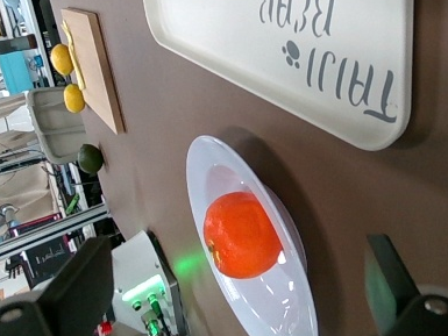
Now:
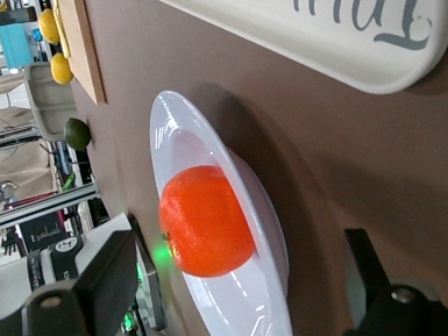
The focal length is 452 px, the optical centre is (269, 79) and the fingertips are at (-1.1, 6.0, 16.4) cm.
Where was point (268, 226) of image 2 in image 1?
[293, 237]
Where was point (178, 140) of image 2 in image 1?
[213, 172]
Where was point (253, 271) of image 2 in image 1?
[278, 274]
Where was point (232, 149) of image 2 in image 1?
[260, 179]
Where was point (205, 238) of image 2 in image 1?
[243, 249]
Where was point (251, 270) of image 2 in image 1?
[277, 273]
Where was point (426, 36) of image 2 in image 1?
[395, 115]
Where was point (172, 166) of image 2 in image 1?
[207, 192]
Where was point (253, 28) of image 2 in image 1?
[273, 93]
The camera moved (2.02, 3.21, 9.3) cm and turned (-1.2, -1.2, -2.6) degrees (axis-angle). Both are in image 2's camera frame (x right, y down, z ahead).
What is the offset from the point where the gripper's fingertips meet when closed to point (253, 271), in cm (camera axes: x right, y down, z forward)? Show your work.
Match in image 1: (278, 274)
Lens distortion: small
Without the rotation = (278, 274) rotated by (1.2, 1.2, 2.6) degrees = (279, 263)
Parallax in x = 279 − 253 = 26 px
Pixels from centre = 279 − 269 = 10 px
Depth = (focal length × move right − pixels from centre × move ahead) ÷ parallax = (452 × 2.02 − 10 × 9.3) ÷ 26 = (913.04 − 93) ÷ 26 = 820.04 ÷ 26 = 31.5 cm
Right of the camera = (x − centre x) × depth ÷ focal length = (253 − 269) × 31.5 ÷ 452 = -1.1 cm
Down from the camera = (y − centre y) × depth ÷ focal length = (271 − 79) × 31.5 ÷ 452 = 13.4 cm
From the fingertips = (right, down, depth) − fingertips = (-1.1, 13.4, 31.5) − (-1.1, 6.0, 16.4) = (0.0, 7.4, 15.1) cm
If I closed now, would that point be between the fingertips? no
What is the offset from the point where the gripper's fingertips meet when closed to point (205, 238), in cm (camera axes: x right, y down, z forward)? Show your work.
Match in image 1: (243, 249)
Lens distortion: small
Without the rotation = (243, 249) rotated by (1.2, 1.2, 2.6) degrees = (245, 237)
Parallax in x = 245 − 205 = 40 px
Pixels from centre = 245 − 269 = -24 px
Depth = (focal length × move right − pixels from centre × move ahead) ÷ parallax = (452 × 2.02 − (-24) × 9.3) ÷ 40 = (913.04 − (-223.2)) ÷ 40 = 1136.24 ÷ 40 = 28.4 cm
Right of the camera = (x − centre x) × depth ÷ focal length = (205 − 269) × 28.4 ÷ 452 = -4.0 cm
Down from the camera = (y − centre y) × depth ÷ focal length = (238 − 79) × 28.4 ÷ 452 = 10.0 cm
From the fingertips = (right, down, depth) − fingertips = (-4.0, 10.0, 28.4) − (-1.1, 6.0, 16.4) = (-2.9, 4.0, 12.0) cm
If I closed now, would that point be between the fingertips? no
